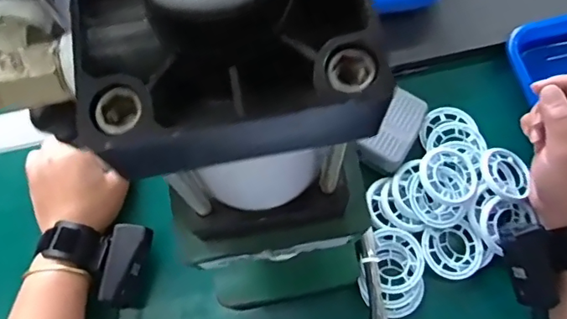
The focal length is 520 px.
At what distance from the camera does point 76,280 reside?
440 millimetres

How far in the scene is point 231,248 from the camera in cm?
25.2

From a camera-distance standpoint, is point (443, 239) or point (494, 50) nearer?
point (443, 239)

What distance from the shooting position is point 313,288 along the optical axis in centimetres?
44.9

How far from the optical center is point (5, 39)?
5.20 inches

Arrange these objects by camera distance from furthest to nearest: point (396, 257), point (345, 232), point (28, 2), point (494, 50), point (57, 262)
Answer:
1. point (494, 50)
2. point (396, 257)
3. point (57, 262)
4. point (345, 232)
5. point (28, 2)

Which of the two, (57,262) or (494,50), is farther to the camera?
(494,50)

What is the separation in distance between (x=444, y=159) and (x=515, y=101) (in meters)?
0.122

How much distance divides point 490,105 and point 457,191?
13.0cm

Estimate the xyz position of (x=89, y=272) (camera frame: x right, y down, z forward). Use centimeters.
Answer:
(-16.8, 9.8, 44.8)

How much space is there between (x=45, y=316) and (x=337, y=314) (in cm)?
24.7

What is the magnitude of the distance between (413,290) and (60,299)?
0.306m

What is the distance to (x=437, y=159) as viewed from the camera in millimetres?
495

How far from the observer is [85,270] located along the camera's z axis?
0.446 m

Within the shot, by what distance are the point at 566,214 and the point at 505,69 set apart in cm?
18.9

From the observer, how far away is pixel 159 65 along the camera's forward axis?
126 mm

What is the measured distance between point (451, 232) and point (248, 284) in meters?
0.198

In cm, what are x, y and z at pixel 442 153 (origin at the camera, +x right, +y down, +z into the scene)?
(15.4, -0.6, 50.0)

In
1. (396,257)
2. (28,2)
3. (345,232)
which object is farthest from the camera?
(396,257)

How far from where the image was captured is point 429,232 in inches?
18.97

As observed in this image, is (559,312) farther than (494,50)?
No

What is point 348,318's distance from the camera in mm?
474

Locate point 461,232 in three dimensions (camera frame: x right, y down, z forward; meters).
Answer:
(0.168, 0.069, 0.489)
